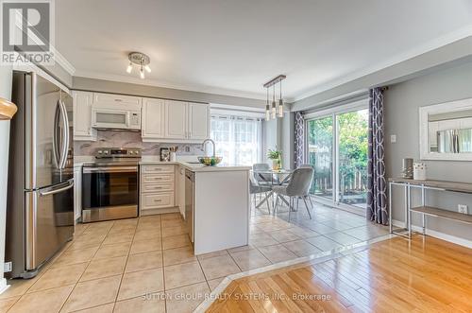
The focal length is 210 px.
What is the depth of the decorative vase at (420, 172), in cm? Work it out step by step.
Endpoints: (419, 162), (419, 180)
Actual size: about 22.9 cm
Size in the image = 180 - 162 = 18 px
Distance = focal length * actual size / size in the image = 210 * 22.9 / 18 = 267.2 cm
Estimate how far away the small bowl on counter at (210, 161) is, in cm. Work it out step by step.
Endpoints: (198, 159), (222, 159)
Actual size: about 28.8 cm
Size in the image = 222 - 198 = 24 px
Distance = focal length * actual size / size in the image = 210 * 28.8 / 24 = 252.0 cm
